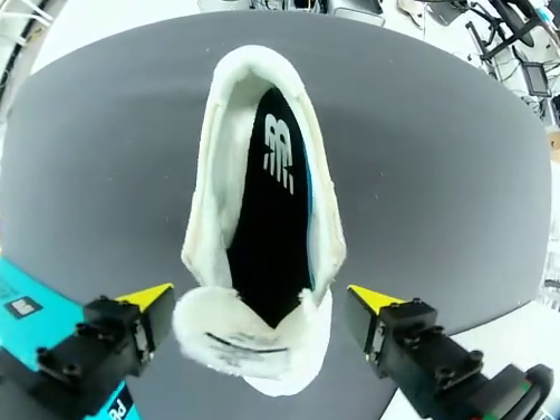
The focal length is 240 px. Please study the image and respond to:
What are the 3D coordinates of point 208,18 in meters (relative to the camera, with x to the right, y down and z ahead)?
(-0.083, -0.241, 0.212)

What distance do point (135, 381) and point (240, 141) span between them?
1.203 feet

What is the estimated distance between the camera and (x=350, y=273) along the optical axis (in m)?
0.23

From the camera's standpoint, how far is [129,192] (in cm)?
21.9

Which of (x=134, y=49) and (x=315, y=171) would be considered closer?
(x=315, y=171)

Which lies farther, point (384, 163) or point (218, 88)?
point (384, 163)

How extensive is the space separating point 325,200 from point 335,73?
17.7 centimetres

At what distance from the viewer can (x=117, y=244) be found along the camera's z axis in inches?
8.72

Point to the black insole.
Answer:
(269, 225)

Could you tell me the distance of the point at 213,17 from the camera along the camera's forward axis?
0.21 meters

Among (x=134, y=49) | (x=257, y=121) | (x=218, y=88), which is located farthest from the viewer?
(x=134, y=49)

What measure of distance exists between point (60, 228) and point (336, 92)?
39.3 centimetres

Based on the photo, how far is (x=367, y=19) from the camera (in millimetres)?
659

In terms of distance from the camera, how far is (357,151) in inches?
8.73

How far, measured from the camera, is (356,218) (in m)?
0.22

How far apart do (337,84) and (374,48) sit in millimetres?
81

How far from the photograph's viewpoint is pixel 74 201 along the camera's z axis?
218 millimetres

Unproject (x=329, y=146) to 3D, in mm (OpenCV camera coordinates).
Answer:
(49, -61, 221)
